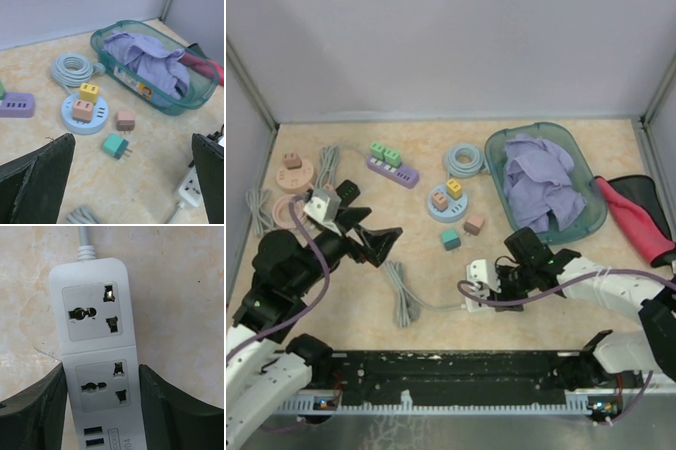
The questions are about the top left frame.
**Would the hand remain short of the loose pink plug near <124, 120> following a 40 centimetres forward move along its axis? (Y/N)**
N

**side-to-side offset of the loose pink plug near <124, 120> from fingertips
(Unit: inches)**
Left: 0.7 inches

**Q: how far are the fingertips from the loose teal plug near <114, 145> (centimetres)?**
29.2 centimetres

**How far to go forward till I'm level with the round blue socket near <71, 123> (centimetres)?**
18.2 centimetres

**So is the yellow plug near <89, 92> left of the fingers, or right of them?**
Left

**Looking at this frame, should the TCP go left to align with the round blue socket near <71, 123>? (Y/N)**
Y

